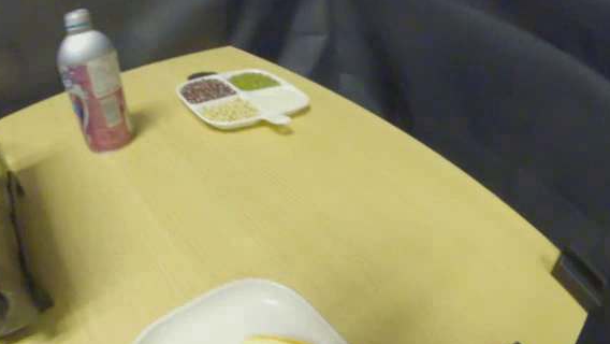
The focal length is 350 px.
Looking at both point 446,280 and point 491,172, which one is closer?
point 446,280

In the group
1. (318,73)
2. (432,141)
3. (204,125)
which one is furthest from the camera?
(318,73)

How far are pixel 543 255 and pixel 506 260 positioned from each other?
0.065m

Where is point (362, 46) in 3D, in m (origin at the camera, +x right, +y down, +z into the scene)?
(0.160, -0.387, 0.880)

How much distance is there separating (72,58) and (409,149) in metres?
0.385

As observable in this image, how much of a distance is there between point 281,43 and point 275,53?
3.4 centimetres

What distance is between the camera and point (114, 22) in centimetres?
50.4

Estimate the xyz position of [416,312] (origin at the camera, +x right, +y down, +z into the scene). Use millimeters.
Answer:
(87, 114, 234)

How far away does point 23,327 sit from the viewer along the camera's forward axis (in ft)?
0.558

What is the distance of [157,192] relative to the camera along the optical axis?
300mm

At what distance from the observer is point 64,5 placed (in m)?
0.419

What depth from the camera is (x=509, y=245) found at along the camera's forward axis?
307 mm

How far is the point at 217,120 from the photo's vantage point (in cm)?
39.0

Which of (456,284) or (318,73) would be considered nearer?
(456,284)

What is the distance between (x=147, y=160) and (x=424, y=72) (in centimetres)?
66.9

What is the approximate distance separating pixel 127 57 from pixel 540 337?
0.747m

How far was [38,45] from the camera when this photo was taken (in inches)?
16.78

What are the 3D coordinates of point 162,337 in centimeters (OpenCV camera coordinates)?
(-9.0, 11.9, 18.8)

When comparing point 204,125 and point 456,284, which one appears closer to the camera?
point 456,284

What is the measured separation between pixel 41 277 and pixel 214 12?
63.2 centimetres

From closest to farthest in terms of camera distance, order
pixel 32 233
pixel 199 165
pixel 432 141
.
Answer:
pixel 32 233 < pixel 199 165 < pixel 432 141

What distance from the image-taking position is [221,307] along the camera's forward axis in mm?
213

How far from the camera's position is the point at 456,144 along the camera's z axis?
78.0 centimetres
